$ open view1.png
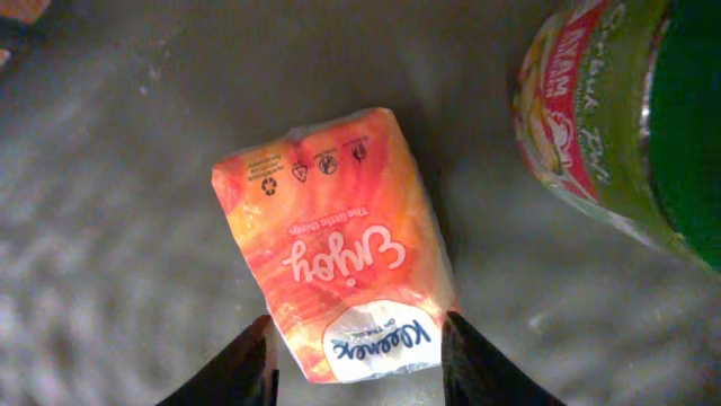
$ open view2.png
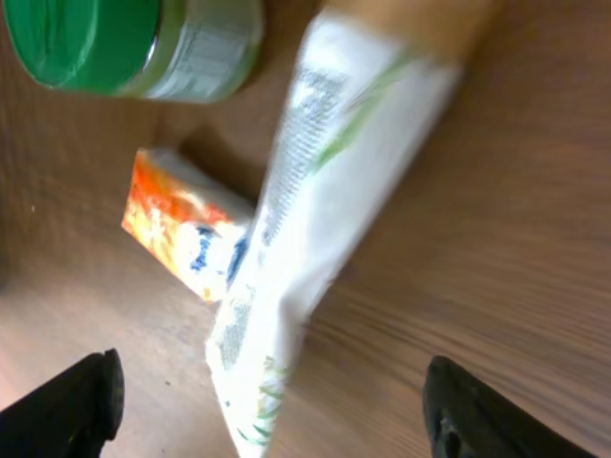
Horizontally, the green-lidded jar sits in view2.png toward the left.
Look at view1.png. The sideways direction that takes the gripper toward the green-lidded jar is right.
